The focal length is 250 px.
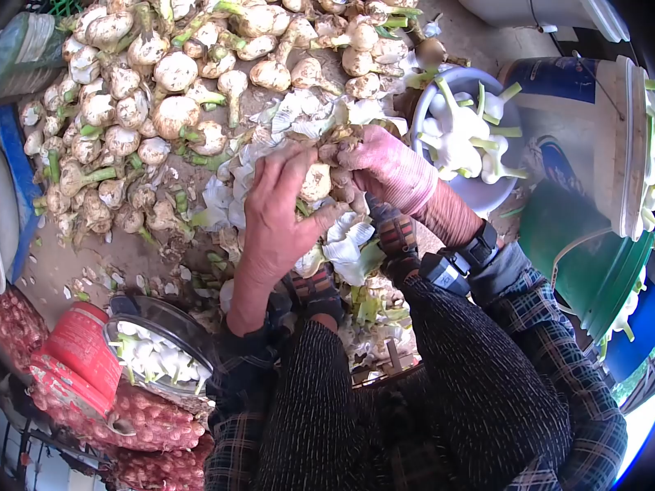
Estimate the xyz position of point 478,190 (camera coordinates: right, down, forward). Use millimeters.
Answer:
(272, -98, 384)

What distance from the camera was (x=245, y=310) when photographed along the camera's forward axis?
0.24m

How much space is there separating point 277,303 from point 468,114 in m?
0.38

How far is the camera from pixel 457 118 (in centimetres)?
28.8

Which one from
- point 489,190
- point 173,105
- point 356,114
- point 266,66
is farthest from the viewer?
point 489,190

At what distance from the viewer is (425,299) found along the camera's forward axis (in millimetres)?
245

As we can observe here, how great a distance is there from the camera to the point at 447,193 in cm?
22.3

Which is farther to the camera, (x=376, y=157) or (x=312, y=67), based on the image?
(x=312, y=67)

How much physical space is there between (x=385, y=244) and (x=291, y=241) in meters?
0.22

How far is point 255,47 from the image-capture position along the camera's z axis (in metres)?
0.23

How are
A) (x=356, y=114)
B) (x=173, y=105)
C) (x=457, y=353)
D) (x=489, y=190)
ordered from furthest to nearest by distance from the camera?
(x=489, y=190) → (x=356, y=114) → (x=173, y=105) → (x=457, y=353)

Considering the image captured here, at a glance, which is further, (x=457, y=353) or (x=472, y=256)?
(x=472, y=256)

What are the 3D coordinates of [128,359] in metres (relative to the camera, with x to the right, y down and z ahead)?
(-0.461, 0.269, 0.402)

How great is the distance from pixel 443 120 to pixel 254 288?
0.35 m

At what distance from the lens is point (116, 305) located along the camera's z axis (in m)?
0.35

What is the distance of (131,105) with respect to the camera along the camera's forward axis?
192 mm

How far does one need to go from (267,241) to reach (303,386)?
0.14 m

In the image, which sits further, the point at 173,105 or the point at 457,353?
the point at 173,105

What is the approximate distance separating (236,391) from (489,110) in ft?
1.72

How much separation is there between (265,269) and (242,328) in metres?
0.07

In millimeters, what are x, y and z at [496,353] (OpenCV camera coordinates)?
(136, 85, 153)

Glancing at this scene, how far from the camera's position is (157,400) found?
2.019 ft

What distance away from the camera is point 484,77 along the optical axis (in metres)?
0.26
